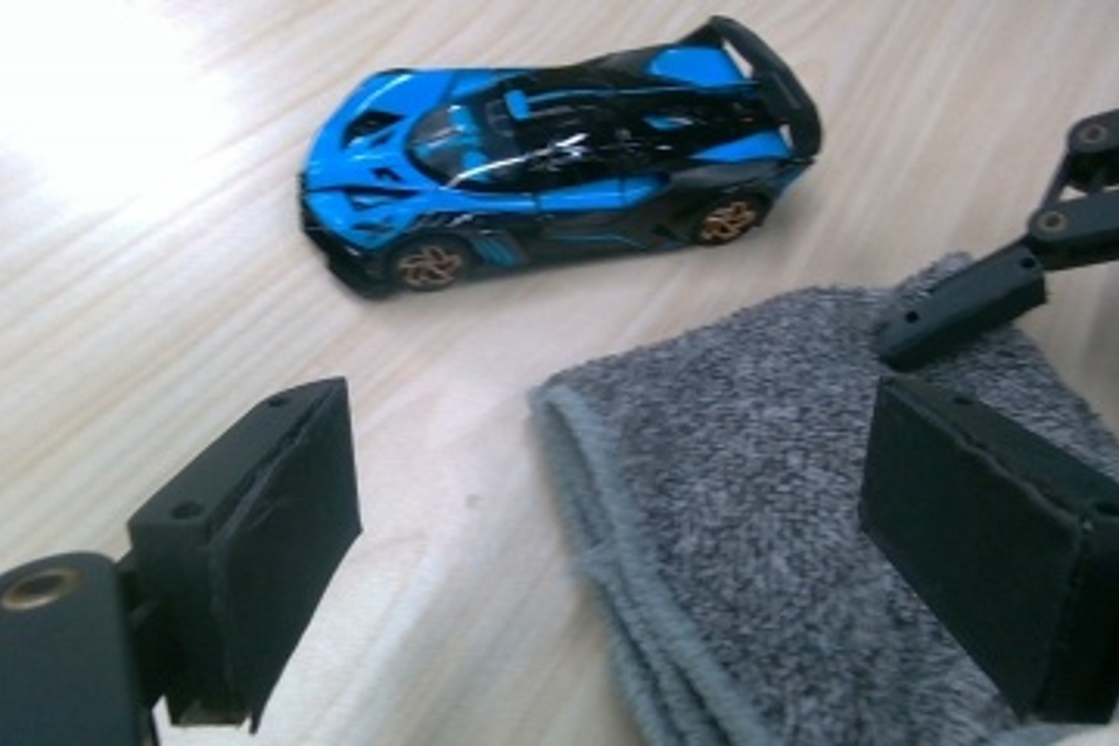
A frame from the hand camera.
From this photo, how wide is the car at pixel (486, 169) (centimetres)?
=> 5.6 cm
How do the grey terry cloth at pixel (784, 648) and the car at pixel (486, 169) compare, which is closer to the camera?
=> The grey terry cloth
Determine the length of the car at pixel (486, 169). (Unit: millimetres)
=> 152 mm
